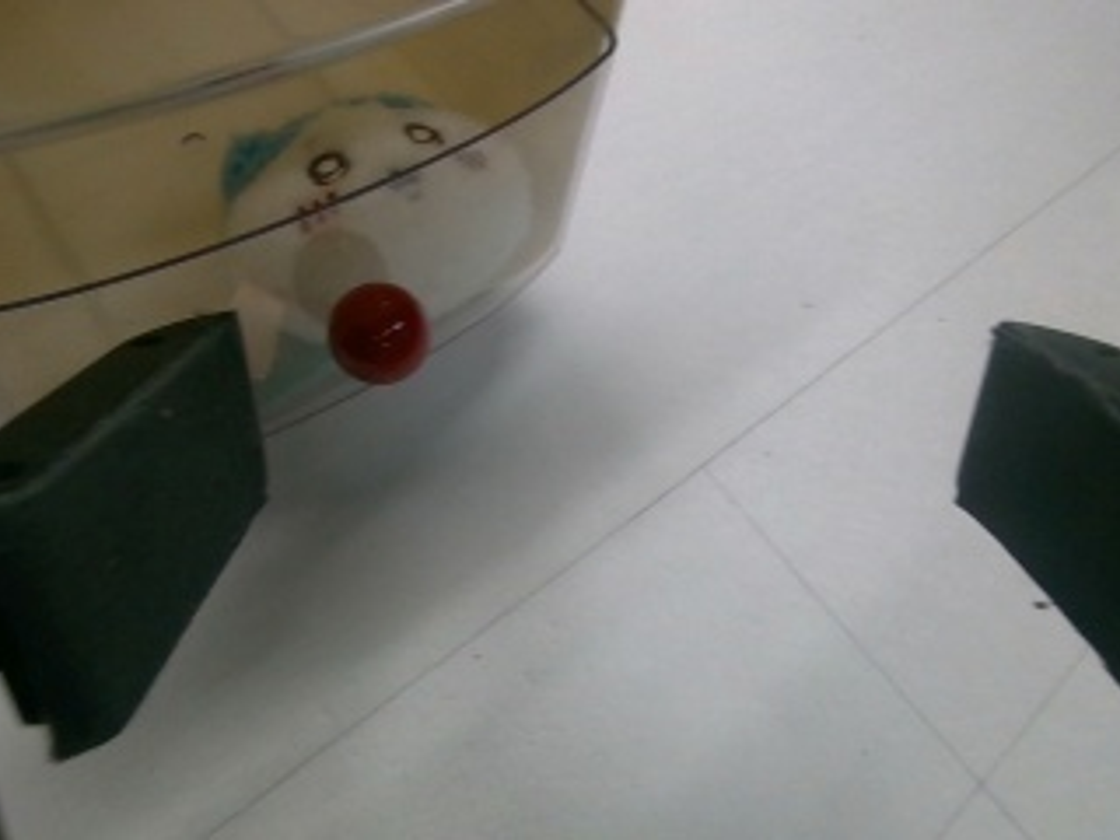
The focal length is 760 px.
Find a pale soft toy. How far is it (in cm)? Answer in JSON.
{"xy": [404, 197], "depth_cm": 14.3}
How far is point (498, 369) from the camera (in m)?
0.193
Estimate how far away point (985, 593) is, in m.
0.186
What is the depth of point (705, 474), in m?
0.189
